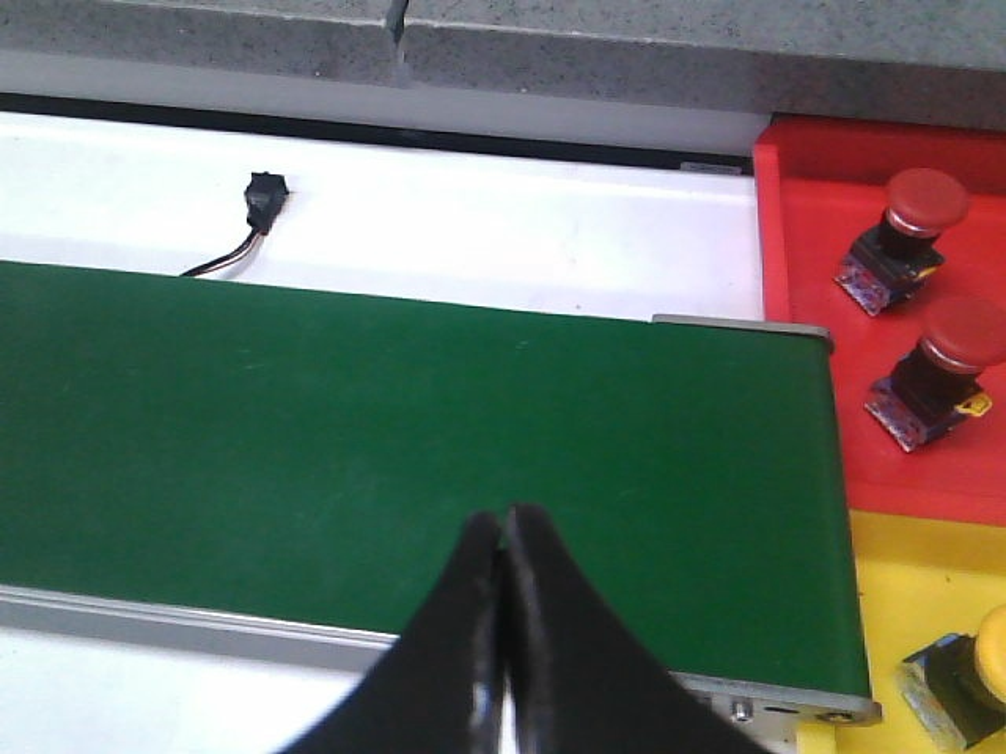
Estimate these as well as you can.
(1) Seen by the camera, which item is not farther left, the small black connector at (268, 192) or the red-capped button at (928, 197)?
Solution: The red-capped button.
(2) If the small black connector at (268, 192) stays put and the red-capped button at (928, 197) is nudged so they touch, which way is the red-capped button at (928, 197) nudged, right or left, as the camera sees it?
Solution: Left.
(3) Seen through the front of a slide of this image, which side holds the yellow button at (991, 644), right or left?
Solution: Right.
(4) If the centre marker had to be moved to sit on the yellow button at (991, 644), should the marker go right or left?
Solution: Right.
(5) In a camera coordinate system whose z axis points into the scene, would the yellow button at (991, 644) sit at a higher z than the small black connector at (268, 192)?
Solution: No.
